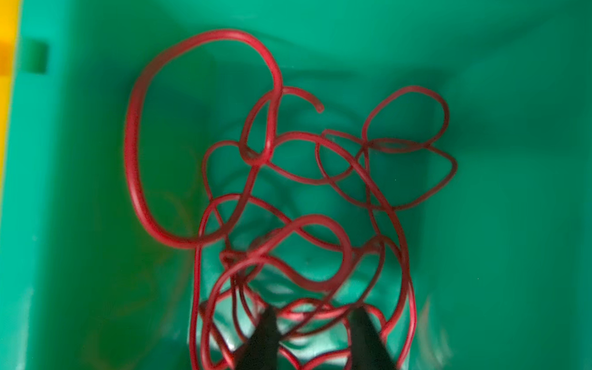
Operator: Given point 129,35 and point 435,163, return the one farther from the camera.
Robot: point 435,163
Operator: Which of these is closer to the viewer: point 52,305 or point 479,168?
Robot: point 52,305
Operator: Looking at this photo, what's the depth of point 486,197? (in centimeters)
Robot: 8.2 cm
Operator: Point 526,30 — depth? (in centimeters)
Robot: 6.4 cm
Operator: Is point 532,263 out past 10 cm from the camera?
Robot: no
